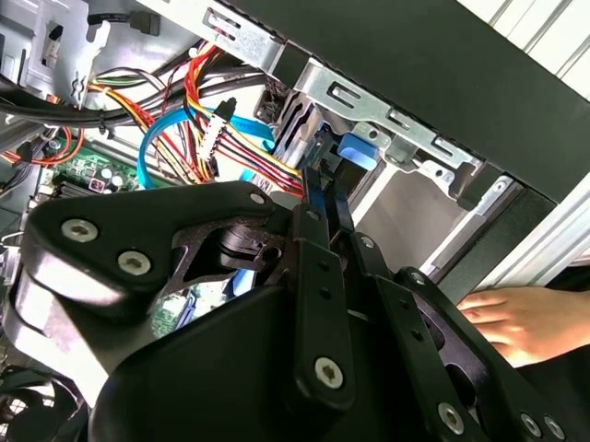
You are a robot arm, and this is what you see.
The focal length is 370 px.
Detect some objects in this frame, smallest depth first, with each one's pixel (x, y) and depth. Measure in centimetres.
- blue plastic latch: [354, 149], 14.9 cm
- blue flat cable: [245, 126], 19.1 cm
- black cable: [59, 116], 21.9 cm
- black cable: [76, 114], 22.8 cm
- black cable connector: [25, 151], 24.8 cm
- black cable connector: [147, 23], 25.7 cm
- green circuit board: [98, 172], 29.8 cm

